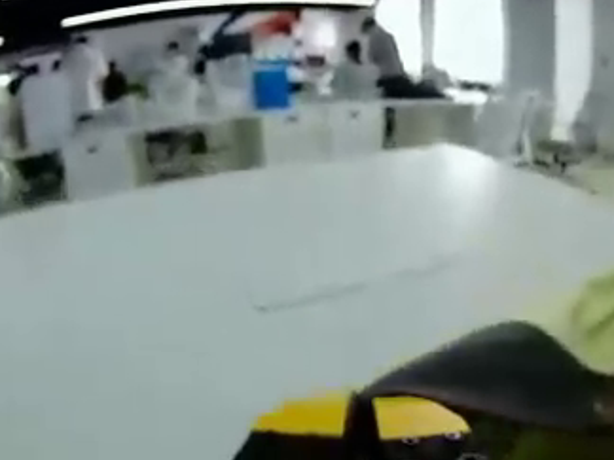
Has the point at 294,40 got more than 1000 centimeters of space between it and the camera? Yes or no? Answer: no
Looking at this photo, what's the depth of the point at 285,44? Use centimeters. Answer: 592.6 centimeters
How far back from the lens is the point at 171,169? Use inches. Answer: 160.0 inches
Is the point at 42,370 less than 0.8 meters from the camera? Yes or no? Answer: yes
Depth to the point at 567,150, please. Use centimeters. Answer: 299.3 centimeters
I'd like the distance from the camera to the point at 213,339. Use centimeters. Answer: 39.8 centimeters
